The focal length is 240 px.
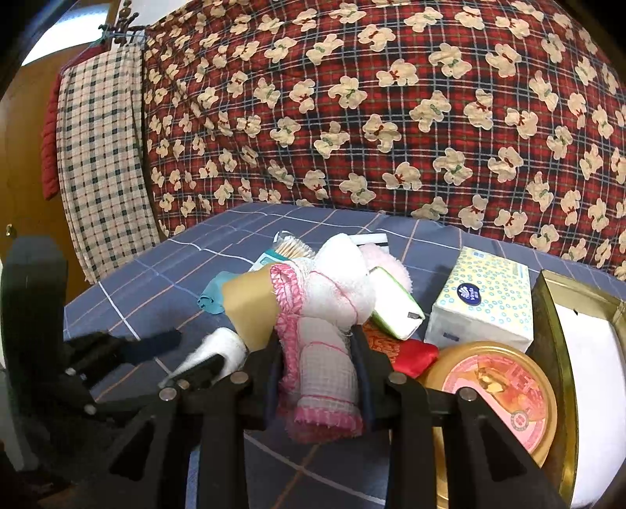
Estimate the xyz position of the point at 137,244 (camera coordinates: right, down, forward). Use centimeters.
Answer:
(-70.8, -10.1, 76.1)

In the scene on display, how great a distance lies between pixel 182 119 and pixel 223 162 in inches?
9.98

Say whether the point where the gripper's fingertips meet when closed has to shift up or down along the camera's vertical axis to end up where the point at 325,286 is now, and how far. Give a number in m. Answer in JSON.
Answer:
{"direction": "up", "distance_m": 0.029}

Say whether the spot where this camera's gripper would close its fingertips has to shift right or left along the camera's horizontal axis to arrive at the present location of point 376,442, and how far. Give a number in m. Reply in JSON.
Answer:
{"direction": "right", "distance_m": 0.038}

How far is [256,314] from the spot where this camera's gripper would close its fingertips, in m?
0.071

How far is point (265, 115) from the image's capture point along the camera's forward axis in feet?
1.465

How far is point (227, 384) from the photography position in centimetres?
7.1

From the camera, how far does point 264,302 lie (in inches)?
7.18

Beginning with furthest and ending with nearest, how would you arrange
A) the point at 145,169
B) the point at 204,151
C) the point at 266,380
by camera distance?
the point at 145,169, the point at 204,151, the point at 266,380

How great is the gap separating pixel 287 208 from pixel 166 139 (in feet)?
1.854

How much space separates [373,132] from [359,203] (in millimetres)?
154

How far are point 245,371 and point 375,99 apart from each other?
44.6 cm

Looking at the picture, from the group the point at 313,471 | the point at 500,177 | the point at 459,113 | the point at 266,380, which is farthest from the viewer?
the point at 500,177

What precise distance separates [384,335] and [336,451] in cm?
8.3

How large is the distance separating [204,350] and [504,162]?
51.0 centimetres

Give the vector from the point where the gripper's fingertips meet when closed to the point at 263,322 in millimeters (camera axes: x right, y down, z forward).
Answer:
(-43, 6, 57)

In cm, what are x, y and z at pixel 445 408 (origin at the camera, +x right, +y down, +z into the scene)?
(4.3, 4.6, 6.2)

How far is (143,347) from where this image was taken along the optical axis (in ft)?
0.449

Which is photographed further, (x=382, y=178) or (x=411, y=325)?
(x=382, y=178)

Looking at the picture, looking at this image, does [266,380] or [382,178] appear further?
[382,178]

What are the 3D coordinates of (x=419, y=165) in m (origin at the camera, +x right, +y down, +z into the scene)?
(0.188, -0.191, 0.380)

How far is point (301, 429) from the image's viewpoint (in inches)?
2.84

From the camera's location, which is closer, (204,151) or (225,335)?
(225,335)

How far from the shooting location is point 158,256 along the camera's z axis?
0.369m

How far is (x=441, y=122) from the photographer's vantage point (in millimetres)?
316

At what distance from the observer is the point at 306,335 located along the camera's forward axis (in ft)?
0.308

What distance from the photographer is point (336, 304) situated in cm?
10.8
